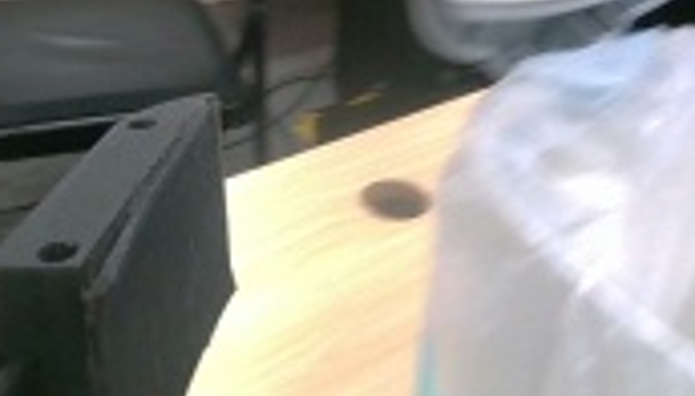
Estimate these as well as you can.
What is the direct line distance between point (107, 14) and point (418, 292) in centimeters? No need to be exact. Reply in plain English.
It's about 100 cm.
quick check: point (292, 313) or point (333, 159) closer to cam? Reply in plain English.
Point (292, 313).
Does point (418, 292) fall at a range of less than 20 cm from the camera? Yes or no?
No.
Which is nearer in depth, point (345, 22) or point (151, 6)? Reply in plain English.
Closer: point (151, 6)
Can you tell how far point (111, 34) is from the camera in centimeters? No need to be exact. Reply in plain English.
I'd estimate 133 cm.
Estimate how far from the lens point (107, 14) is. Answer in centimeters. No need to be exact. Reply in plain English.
Maybe 139 cm.
